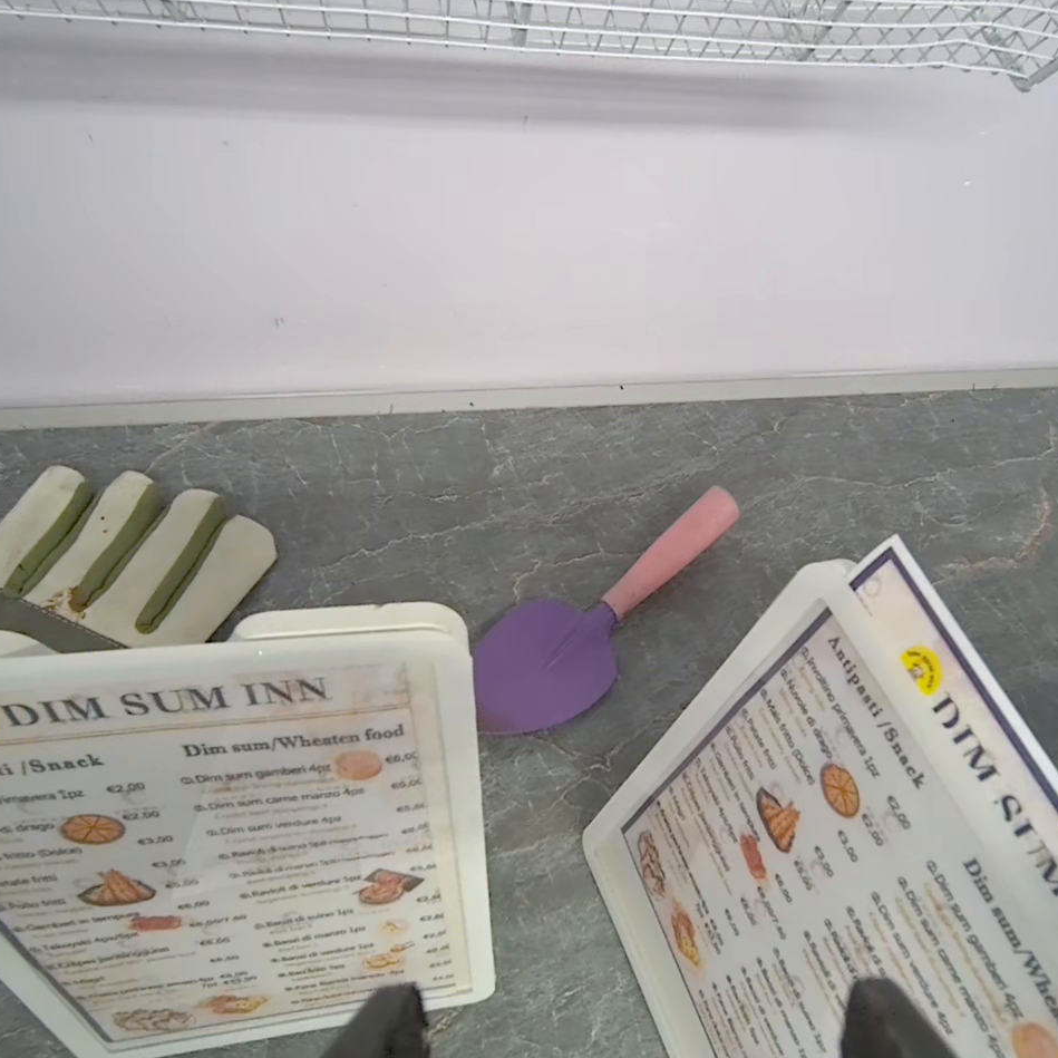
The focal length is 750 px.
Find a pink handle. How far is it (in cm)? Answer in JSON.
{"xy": [710, 516], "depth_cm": 47.4}
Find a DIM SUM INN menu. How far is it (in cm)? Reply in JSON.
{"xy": [190, 827], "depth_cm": 23.0}
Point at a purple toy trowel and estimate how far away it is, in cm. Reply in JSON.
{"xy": [546, 665], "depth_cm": 43.6}
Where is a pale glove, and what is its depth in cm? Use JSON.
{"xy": [93, 572], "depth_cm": 42.5}
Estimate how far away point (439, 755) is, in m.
0.231
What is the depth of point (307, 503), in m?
0.479
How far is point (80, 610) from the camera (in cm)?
41.5
